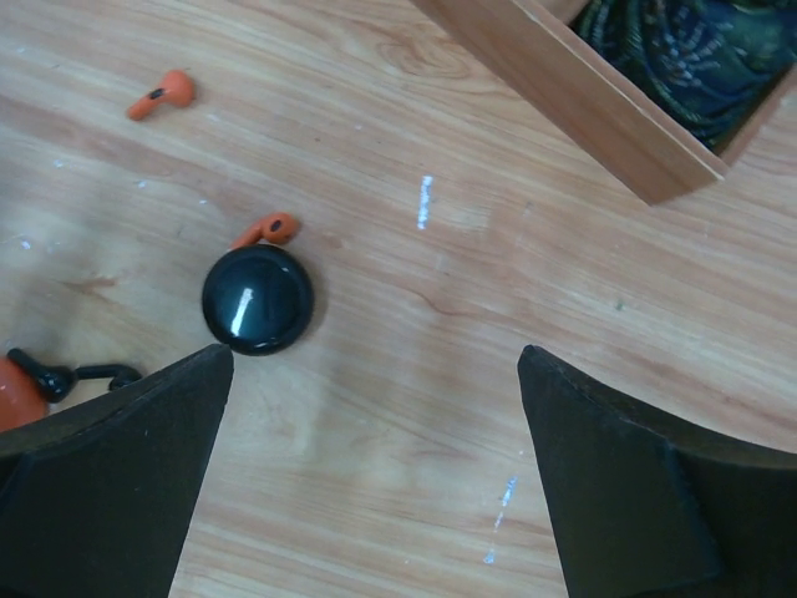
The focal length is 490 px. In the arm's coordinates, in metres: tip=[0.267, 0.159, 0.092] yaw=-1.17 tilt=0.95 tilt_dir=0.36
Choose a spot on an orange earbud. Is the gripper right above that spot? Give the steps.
Orange earbud: pixel (176, 87)
Going straight down, the gripper lands at: (370, 351)
Offset right in the image ≈ -0.090 m
Offset up in the image ≈ 0.119 m
Image right, in the arm's axes = (cos(yaw), sin(yaw)) = (cos(-1.17), sin(-1.17)) = (0.390, -0.921)
Image up, in the arm's axes = (-sin(yaw), cos(yaw)) = (0.921, 0.390)
Move = offset right × image right + offset up × image up = -0.090 × (0.390, -0.921) + 0.119 × (0.921, 0.390) = (0.074, 0.129) m
New position = tip + move = (0.267, 0.159) + (0.074, 0.129) = (0.341, 0.288) m
Distance to move = √(0.074² + 0.129²) = 0.149 m
Lined up (within 0.02 m)? 0.149 ≥ 0.02, so no
